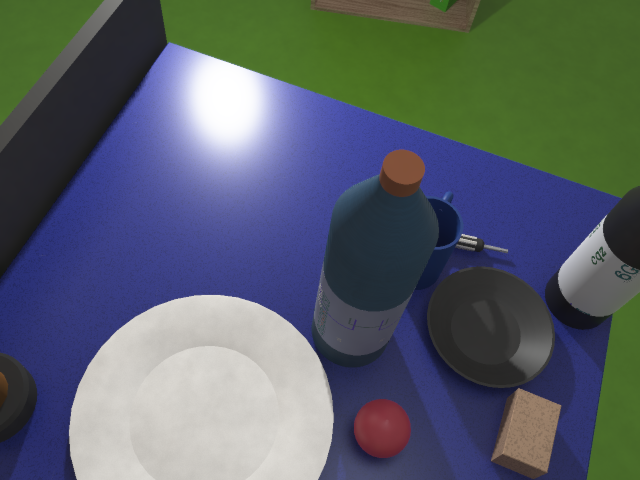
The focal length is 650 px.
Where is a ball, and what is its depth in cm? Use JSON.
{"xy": [382, 428], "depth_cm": 61.8}
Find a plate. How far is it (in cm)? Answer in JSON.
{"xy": [491, 327], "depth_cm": 73.6}
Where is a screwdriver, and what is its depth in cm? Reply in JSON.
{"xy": [475, 244], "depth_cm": 77.4}
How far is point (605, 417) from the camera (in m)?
1.599
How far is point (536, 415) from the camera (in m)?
0.655
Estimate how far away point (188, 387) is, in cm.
67.5
